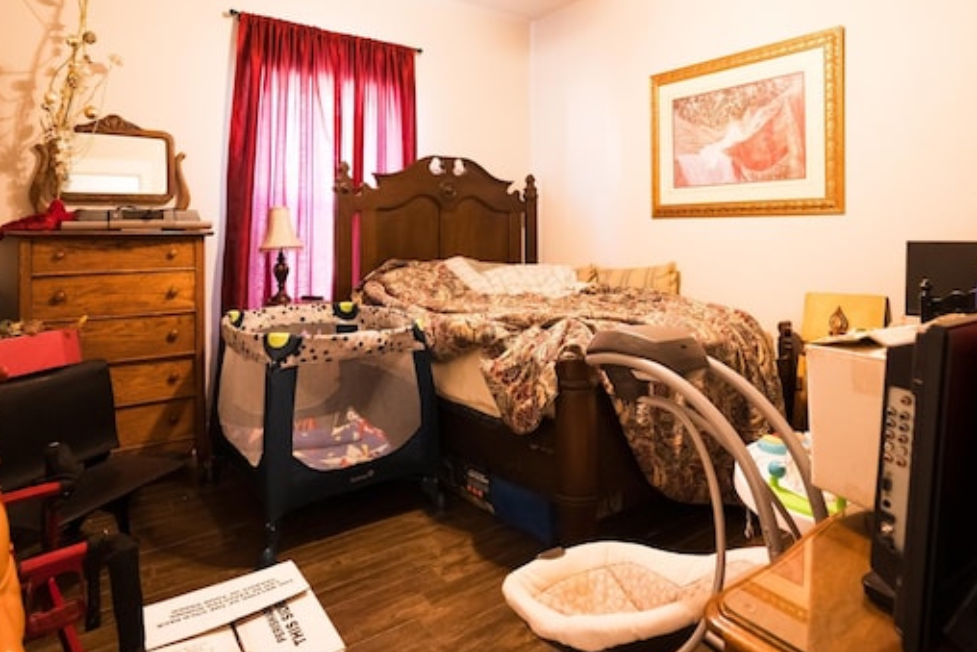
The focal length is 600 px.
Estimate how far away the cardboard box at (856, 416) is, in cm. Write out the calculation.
Opposite edges: (902, 324), (852, 506)
True size ≈ 24.6 cm
Apparent size = √((902 - 852)² + (506 - 324)²) = 189 px
Depth = focal length × true size / apparent size = 600 × 24.6 / 189 = 78.1 cm
